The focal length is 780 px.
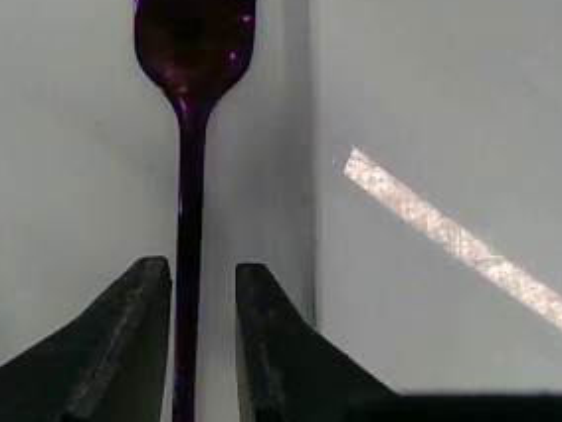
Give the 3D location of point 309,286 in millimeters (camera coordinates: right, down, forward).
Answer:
(6, 16, 169)

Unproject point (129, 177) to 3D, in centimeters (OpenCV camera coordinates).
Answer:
(-3.1, -0.7, 15.8)

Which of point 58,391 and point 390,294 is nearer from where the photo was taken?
point 58,391

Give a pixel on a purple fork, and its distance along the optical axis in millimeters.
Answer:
(192,38), 147 millimeters

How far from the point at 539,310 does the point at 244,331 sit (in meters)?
0.094

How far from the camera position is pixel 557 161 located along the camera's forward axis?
0.169 meters

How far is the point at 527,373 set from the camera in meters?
0.182

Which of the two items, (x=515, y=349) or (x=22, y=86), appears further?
(x=515, y=349)

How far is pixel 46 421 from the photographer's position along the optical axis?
0.072m

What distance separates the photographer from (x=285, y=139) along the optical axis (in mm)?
160

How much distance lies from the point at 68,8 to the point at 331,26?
0.052 m

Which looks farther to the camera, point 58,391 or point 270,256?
point 270,256

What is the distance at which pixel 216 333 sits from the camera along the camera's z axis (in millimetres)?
170

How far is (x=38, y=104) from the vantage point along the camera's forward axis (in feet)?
0.498

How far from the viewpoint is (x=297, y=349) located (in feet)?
0.321

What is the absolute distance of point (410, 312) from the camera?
0.175m

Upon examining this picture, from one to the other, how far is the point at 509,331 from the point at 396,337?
0.026 m
